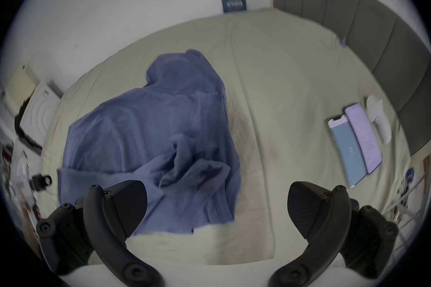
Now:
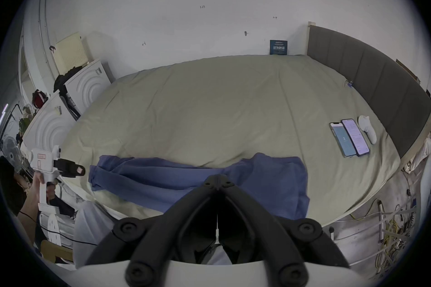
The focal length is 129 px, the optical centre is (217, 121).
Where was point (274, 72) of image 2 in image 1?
[223, 33]
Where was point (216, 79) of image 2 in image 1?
[138, 67]
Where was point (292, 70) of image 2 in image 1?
[253, 27]
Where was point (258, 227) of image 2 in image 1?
on the gripper
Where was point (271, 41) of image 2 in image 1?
out of view
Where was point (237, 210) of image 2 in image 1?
on the gripper
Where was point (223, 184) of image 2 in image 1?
on the gripper
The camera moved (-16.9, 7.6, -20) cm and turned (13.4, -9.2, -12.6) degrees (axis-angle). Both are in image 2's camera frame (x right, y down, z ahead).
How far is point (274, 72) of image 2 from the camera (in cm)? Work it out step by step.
Same point in image 1: (223, 33)
Lens distortion: too large to triangulate
Depth ≈ 64.6 cm
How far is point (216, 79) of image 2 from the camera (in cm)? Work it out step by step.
Same point in image 1: (138, 67)
Lens distortion: too large to triangulate
Depth ≈ 65.6 cm
